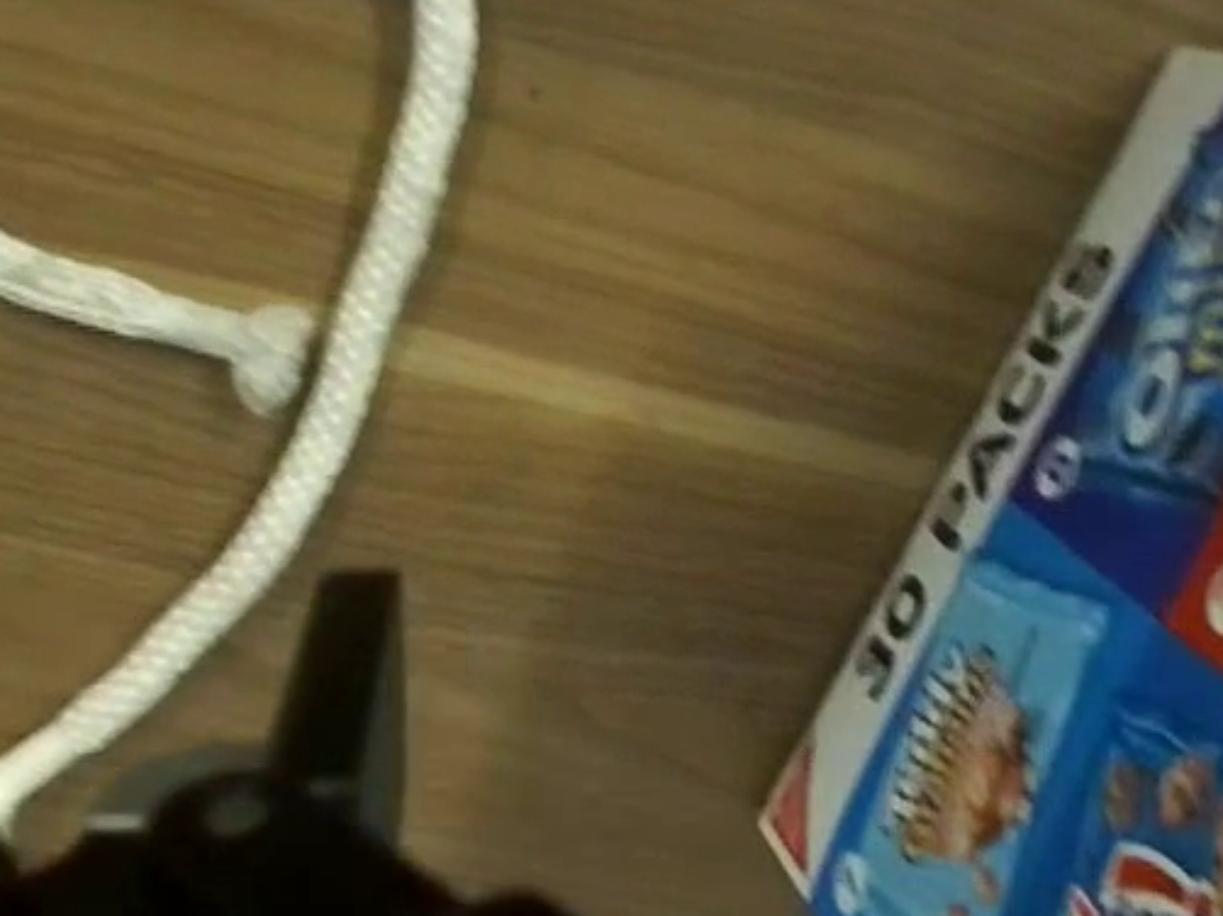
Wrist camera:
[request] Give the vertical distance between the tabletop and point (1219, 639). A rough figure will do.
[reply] 14cm
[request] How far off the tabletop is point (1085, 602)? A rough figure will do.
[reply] 9cm
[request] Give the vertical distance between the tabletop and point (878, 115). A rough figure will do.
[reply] 0cm
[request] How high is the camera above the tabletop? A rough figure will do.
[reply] 43cm
